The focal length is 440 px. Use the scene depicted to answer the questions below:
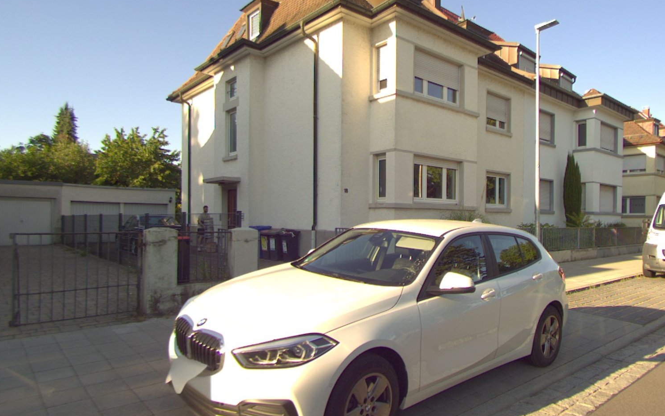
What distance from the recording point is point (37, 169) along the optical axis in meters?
28.6

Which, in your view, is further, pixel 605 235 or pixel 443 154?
pixel 605 235

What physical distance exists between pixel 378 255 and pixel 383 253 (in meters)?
0.06

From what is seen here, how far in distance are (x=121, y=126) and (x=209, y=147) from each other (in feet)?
58.9

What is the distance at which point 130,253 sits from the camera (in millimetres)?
6113

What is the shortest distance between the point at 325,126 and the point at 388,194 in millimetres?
2643

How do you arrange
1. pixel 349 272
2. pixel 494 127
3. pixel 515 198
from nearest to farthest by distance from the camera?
pixel 349 272 → pixel 494 127 → pixel 515 198

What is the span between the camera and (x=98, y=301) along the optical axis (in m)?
7.37

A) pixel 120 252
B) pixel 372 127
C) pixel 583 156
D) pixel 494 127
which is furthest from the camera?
pixel 583 156

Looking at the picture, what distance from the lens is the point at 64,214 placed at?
21.4 meters

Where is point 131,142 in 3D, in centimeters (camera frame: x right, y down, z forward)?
(-1483, -465, 3334)

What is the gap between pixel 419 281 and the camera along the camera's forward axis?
549 cm

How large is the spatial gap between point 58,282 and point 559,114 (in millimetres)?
20932

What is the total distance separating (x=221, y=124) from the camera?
55.3ft

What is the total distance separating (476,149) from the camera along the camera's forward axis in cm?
1479

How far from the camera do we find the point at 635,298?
831 centimetres

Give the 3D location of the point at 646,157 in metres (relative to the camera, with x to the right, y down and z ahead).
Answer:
(23.05, -3.61, 31.74)

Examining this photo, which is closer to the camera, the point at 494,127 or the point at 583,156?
the point at 494,127

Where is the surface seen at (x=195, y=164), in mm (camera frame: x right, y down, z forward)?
(-6181, -1901, 20301)

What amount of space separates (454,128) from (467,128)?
2.35ft

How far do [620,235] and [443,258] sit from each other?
70.0 ft

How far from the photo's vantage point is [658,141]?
102 feet

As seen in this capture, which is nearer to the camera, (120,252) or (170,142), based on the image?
(120,252)
